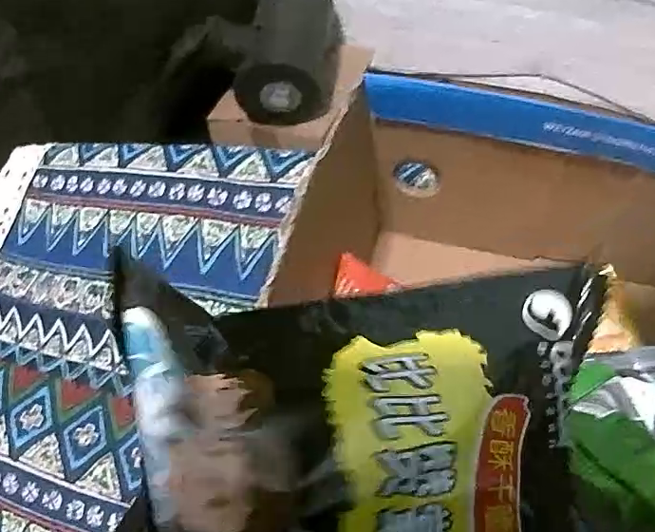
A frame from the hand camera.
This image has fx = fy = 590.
Q1. How far does the spot at (556, 228) lie from the point of view of this shot? Answer in a sentence.
A1. It's 11.2 inches away.

Q2. Would the spot at (87, 81) be more than 50 inches from the camera in this shot?
A2. No.

Q3. Give me the range from the camera to the spot at (222, 32). Tell me briefly.
A3. Estimated at 28.5 inches.

Q4. Estimate depth: the spot at (37, 242). Answer in a sentence.
A4. It's roughly 14.3 inches from the lens.

